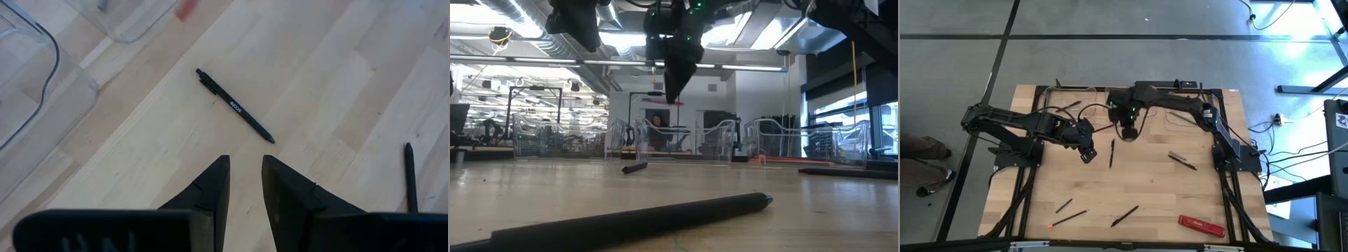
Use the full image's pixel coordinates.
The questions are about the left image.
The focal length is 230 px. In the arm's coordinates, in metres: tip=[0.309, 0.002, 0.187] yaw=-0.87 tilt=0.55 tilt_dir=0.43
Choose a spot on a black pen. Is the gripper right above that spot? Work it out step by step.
Black pen: at (235, 105)
Going straight down, the gripper lands at: (211, 168)
Error right in the picture ≈ 0.033 m
Error up in the picture ≈ 0.085 m
Picture right, in the arm's axes = (cos(yaw), sin(yaw)) = (cos(-0.87), sin(-0.87)) = (0.645, -0.764)
Picture up, in the arm's axes = (-sin(yaw), cos(yaw)) = (0.764, 0.645)
Move = error right × picture right + error up × picture up = 0.033 × (0.645, -0.764) + 0.085 × (0.764, 0.645) = (0.086, 0.030) m
Target = tip + move = (0.309, 0.002) + (0.086, 0.030) = (0.395, 0.032) m
Length of the move = √(0.086² + 0.030²) = 0.091 m
Lined up (within 0.02 m)? 0.091 ≥ 0.02, so no
